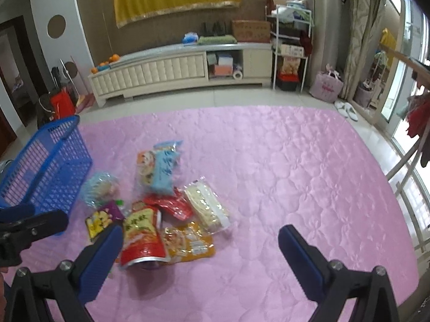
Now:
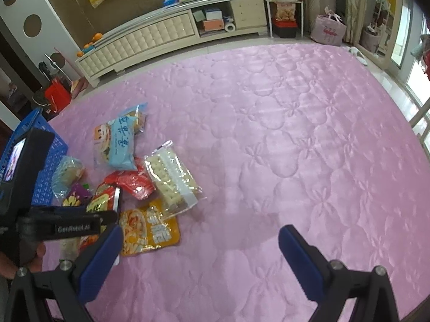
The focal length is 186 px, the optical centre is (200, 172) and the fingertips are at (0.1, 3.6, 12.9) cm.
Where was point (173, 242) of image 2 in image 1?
[209, 254]
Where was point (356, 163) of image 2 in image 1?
[339, 204]
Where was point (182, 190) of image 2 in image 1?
[219, 216]
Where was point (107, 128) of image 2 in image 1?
[151, 156]
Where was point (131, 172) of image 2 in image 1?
[170, 197]
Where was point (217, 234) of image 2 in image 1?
[243, 249]
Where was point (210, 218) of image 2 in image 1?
[237, 238]
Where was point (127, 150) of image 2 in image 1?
[170, 178]
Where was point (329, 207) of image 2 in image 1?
[319, 233]
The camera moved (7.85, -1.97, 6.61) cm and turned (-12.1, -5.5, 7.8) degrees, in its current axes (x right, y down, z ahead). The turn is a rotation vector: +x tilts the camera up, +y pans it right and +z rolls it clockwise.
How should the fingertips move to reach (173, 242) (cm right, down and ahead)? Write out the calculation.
In image 1: (209, 254)
Lens distortion: small
Without the rotation = (209, 254) rotated by (12.1, 5.5, -7.8) degrees = (234, 208)
Parallax in x = 234 − 173 = 61 px
Pixels from centre = 234 − 200 = 34 px
Depth = (focal length × move right − pixels from centre × move ahead) ÷ parallax = (186 × 7.85 − 34 × 6.61) ÷ 61 = (1460.1 − 224.74) ÷ 61 = 1235.36 ÷ 61 = 20.3 cm
Right of the camera ≈ -3.2 cm
Down from the camera ≈ 8.1 cm
Offset = (right, down, depth) − fingertips = (-3.2, 8.1, 20.3) − (0.1, 3.6, 12.9) = (-3.3, 4.5, 7.4) cm
Would closing now pinch that exact spot? no
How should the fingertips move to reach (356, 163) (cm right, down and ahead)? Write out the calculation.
In image 1: (339, 204)
Lens distortion: too large to triangulate
Depth ≈ 17.4 cm
Right of the camera ≈ 19.8 cm
Down from the camera ≈ -1.1 cm
Offset = (right, down, depth) − fingertips = (19.8, -1.1, 17.4) − (0.1, 3.6, 12.9) = (19.7, -4.7, 4.5) cm
Would closing now pinch that exact spot? no
